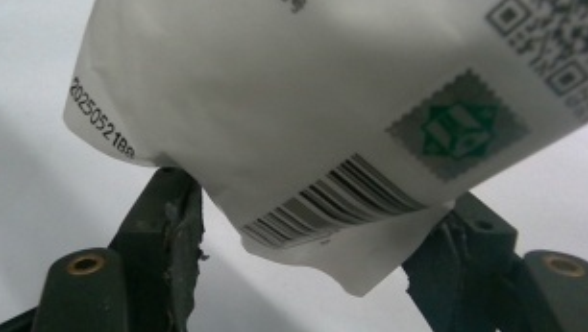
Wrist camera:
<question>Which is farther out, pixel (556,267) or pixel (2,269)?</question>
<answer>Pixel (2,269).</answer>
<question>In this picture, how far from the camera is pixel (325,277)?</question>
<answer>15.6 centimetres.</answer>
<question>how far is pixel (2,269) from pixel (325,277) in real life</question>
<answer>11.2 centimetres.</answer>
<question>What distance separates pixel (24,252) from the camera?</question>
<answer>14.0 centimetres.</answer>
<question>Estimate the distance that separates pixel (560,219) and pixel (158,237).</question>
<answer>19.7 centimetres.</answer>
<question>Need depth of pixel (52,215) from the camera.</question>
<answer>15.3 centimetres.</answer>
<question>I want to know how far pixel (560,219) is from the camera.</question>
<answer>20.2 centimetres.</answer>
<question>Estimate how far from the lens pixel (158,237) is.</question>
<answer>6.9 centimetres.</answer>
